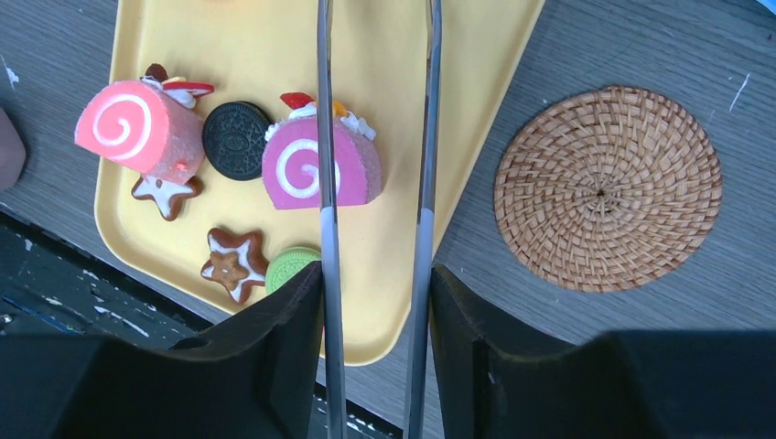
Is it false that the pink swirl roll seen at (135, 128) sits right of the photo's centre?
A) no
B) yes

B

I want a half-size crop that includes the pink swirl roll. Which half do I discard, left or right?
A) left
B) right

B

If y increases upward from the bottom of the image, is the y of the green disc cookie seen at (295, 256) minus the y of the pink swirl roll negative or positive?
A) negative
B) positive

A

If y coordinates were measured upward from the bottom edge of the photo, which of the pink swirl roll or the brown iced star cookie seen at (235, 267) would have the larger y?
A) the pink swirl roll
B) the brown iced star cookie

A

